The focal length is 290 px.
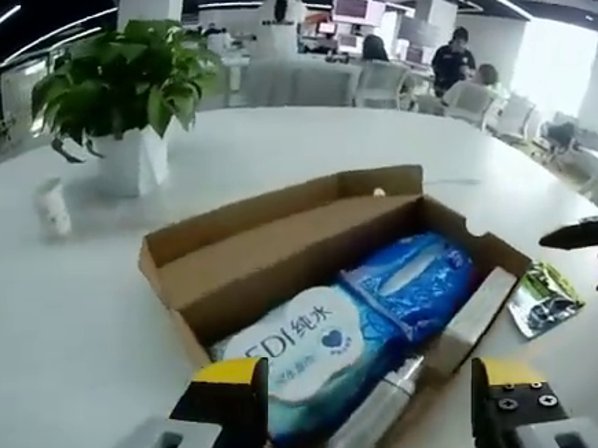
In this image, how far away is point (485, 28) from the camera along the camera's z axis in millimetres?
4062

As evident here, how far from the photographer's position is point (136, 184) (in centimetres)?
46.5

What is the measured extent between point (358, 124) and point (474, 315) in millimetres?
754

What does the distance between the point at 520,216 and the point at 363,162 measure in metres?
0.349

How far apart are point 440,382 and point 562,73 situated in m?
5.601

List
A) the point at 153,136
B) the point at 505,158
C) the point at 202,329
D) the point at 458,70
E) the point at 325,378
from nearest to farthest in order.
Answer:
the point at 325,378 < the point at 202,329 < the point at 153,136 < the point at 505,158 < the point at 458,70

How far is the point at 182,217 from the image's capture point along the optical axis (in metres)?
0.424

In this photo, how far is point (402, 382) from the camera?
193 millimetres

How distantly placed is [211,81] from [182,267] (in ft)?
1.229

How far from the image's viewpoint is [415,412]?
0.194m

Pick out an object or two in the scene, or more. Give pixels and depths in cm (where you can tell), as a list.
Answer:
- small white bottle [51,206]
- white pot [134,165]: 44.2 cm
- big round white table [35,330]
- soft blue plastic pack [413,282]: 24.8 cm
- open brown cardboard shoe box [271,248]
- flat white box [485,316]: 19.9 cm

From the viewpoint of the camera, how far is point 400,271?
0.850 feet

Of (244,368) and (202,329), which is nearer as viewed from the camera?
(244,368)

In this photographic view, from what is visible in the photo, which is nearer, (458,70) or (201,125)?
(201,125)

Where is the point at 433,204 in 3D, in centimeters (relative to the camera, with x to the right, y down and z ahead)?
(15.2, -2.4, 30.6)

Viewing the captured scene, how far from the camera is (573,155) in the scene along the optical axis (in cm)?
266.6

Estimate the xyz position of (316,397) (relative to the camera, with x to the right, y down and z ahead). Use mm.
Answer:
(6, 111, 164)

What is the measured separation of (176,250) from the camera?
12.72 inches
